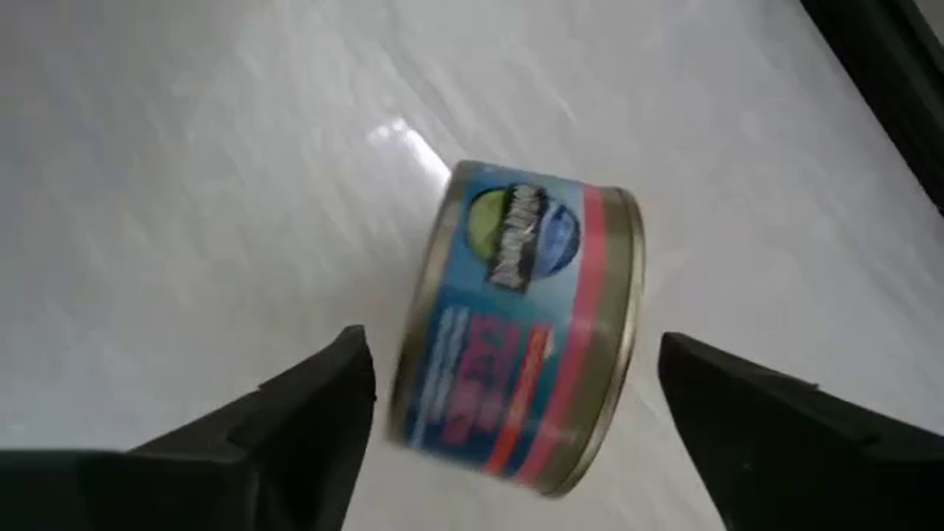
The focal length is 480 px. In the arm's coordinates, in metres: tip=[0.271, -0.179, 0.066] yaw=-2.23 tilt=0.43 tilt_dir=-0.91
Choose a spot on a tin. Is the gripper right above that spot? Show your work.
Tin: pixel (525, 351)
Spot straight below the gripper: (526, 349)
Offset right in the picture ≈ -0.005 m
Offset up in the picture ≈ 0.003 m
Picture right, in the arm's axes = (cos(yaw), sin(yaw)) = (cos(-2.23), sin(-2.23)) = (-0.612, -0.790)
Picture up, in the arm's axes = (-sin(yaw), cos(yaw)) = (0.790, -0.612)
Move = offset right × picture right + offset up × picture up = -0.005 × (-0.612, -0.790) + 0.003 × (0.790, -0.612) = (0.005, 0.002) m
Goal = tip + move = (0.271, -0.179) + (0.005, 0.002) = (0.276, -0.177) m
Distance to move = √(0.005² + 0.002²) = 0.005 m
Lined up (within 0.02 m)? 0.005 < 0.02, so yes
